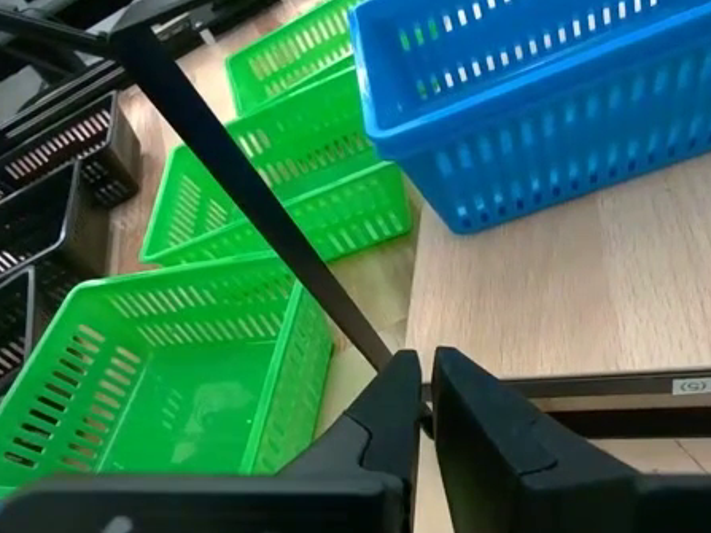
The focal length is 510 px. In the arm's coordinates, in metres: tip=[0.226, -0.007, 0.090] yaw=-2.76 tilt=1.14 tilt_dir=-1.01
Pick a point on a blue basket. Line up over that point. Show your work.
Blue basket: at (543, 94)
Where the gripper would land: (483, 481)
Error right in the image ≈ 0.047 m
Error up in the image ≈ 0.093 m
Image right, in the arm's axes = (cos(yaw), sin(yaw)) = (cos(-2.76), sin(-2.76)) = (-0.928, -0.372)
Image up, in the arm's axes = (-sin(yaw), cos(yaw)) = (0.372, -0.928)
Move = error right × image right + error up × image up = 0.047 × (-0.928, -0.372) + 0.093 × (0.372, -0.928) = (-0.009, -0.104) m
New position = tip + move = (0.226, -0.007) + (-0.009, -0.104) = (0.217, -0.111) m
Length of the move = √((-0.009)² + (-0.104)²) = 0.104 m
Lined up before the move (within 0.02 m)? 0.104 ≥ 0.02, so no
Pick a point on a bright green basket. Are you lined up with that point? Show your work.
Bright green basket: at (299, 54)
Where the gripper would land: (483, 481)
Error right in the image ≈ -0.099 m
Error up in the image ≈ 0.371 m
Image right, in the arm's axes = (cos(yaw), sin(yaw)) = (cos(-2.76), sin(-2.76)) = (-0.928, -0.372)
Image up, in the arm's axes = (-sin(yaw), cos(yaw)) = (0.372, -0.928)
Move = error right × image right + error up × image up = -0.099 × (-0.928, -0.372) + 0.371 × (0.372, -0.928) = (0.230, -0.307) m
New position = tip + move = (0.226, -0.007) + (0.230, -0.307) = (0.456, -0.314) m
Length of the move = √(0.230² + (-0.307)²) = 0.384 m
Lined up (within 0.02 m)? 0.384 ≥ 0.02, so no
